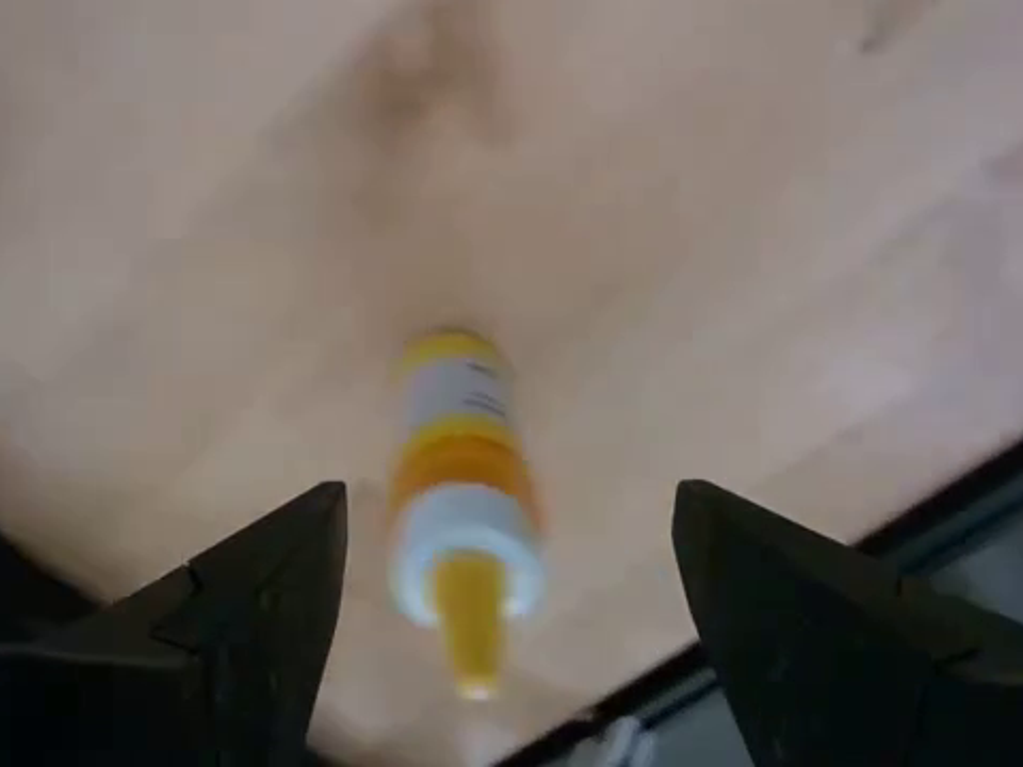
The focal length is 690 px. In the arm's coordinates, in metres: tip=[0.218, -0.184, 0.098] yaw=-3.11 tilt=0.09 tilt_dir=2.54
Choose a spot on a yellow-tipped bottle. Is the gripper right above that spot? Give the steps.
Yellow-tipped bottle: at (459, 480)
Going straight down, the gripper lands at: (433, 311)
Error right in the picture ~ -0.001 m
Error up in the picture ~ -0.012 m
Picture right, in the arm's axes = (cos(yaw), sin(yaw)) = (cos(-3.11), sin(-3.11)) = (-1.000, -0.032)
Picture up, in the arm's axes = (-sin(yaw), cos(yaw)) = (0.032, -1.000)
Move = error right * picture right + error up * picture up = -0.001 * (-1.000, -0.032) + (-0.012) * (0.032, -1.000) = (0.001, 0.012) m
New position = tip + move = (0.218, -0.184) + (0.001, 0.012) = (0.219, -0.172) m
Length of the move = sqrt(0.001**2 + 0.012**2) = 0.012 m
Lined up (within 0.02 m)? 0.012 < 0.02, so yes
